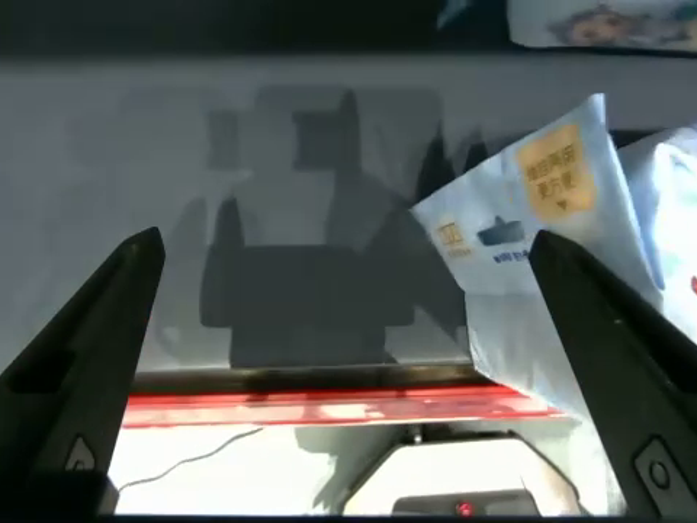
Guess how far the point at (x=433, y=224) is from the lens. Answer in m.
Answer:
0.197 meters
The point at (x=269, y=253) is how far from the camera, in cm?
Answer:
19.8 centimeters
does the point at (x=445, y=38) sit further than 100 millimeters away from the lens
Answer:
Yes
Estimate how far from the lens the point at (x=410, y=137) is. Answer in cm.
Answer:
21.1 centimeters
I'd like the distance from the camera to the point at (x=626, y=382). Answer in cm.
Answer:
9.3 centimeters
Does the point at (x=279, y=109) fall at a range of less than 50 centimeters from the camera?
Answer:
Yes
